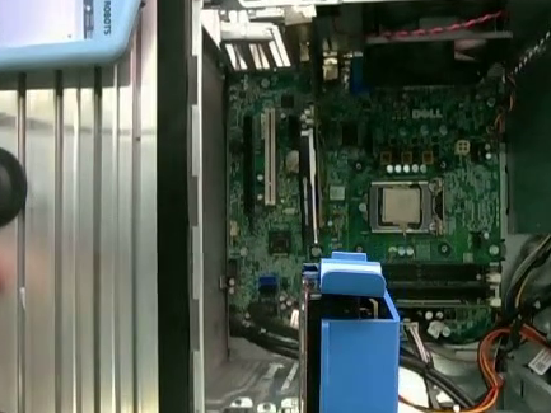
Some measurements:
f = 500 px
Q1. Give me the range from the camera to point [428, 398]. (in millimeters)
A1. 380 mm

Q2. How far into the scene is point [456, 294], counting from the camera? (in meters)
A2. 0.422 m

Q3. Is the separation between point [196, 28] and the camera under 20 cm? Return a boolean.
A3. False

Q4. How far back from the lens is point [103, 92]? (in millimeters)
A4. 512 mm

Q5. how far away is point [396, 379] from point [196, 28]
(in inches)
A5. 10.5 in

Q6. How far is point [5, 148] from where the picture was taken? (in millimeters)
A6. 523 mm

